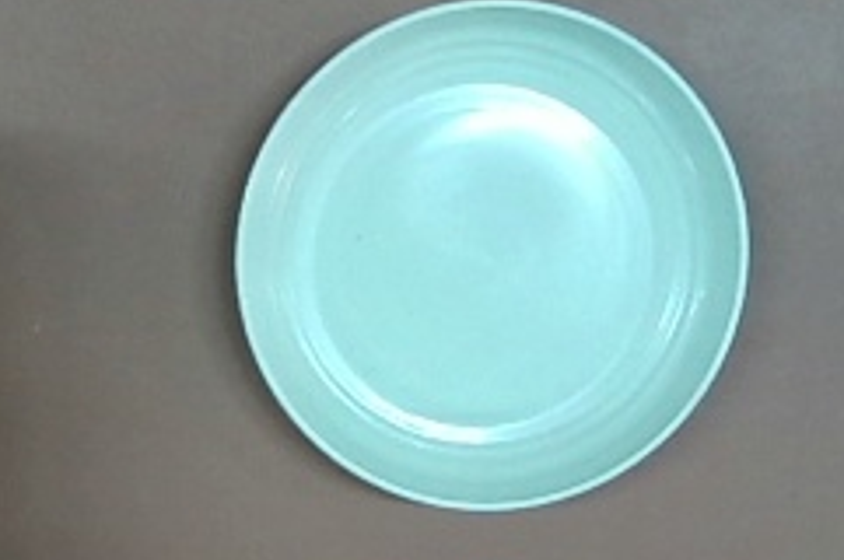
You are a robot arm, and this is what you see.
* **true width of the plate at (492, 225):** 7.9in
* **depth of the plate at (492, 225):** 21.4in
